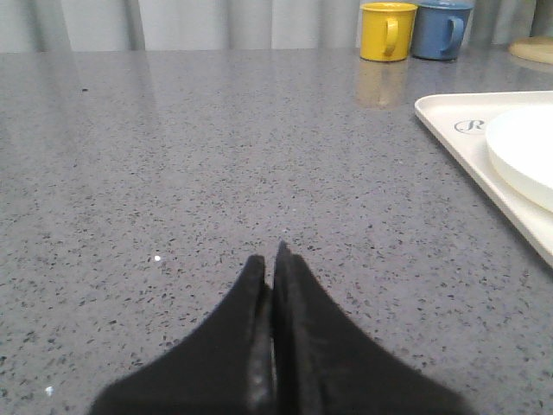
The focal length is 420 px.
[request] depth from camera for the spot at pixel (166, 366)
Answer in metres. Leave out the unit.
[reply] 0.06
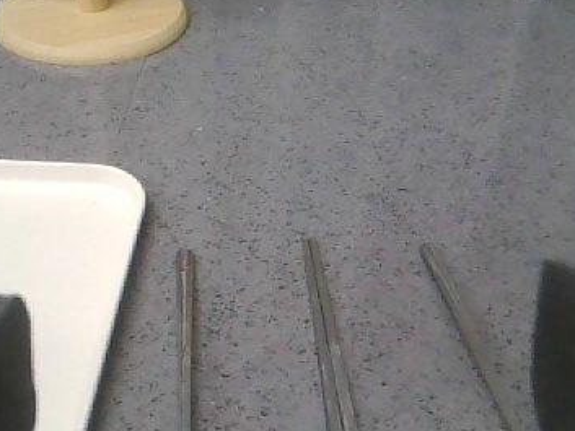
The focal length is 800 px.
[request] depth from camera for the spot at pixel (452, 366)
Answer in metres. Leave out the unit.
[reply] 0.37
